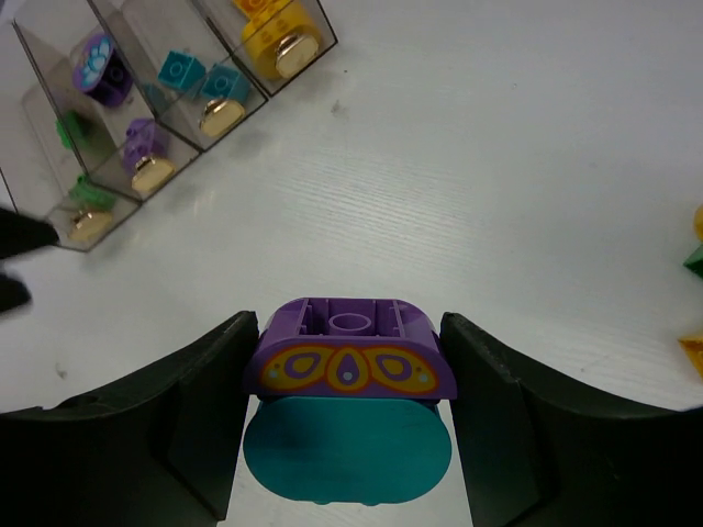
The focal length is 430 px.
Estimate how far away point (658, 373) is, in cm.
26.8
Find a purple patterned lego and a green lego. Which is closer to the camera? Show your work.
Purple patterned lego: at (367, 348), depth ≈ 11.6 cm
Green lego: at (694, 264), depth ≈ 26.3 cm
Compare the depths: 11.6 < 26.3
Closer to the camera: purple patterned lego
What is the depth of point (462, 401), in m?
0.12
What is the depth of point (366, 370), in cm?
11.7
